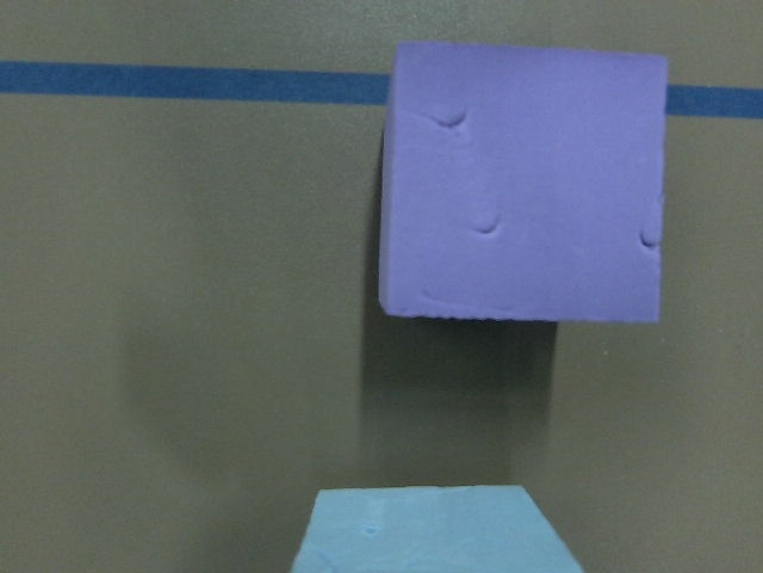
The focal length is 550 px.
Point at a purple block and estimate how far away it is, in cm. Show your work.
Position in the image: (525, 179)
Edge pixels: (518, 319), (527, 47)
Size in the image = sqrt((527 - 518)^2 + (319 - 47)^2) = 272 px
Actual size: about 6.0 cm
Distance from the camera = focal length * actual size / size in the image = 550 * 6.0 / 272 = 12.1 cm
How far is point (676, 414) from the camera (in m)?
0.186
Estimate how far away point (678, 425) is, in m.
0.186
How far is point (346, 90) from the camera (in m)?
0.178
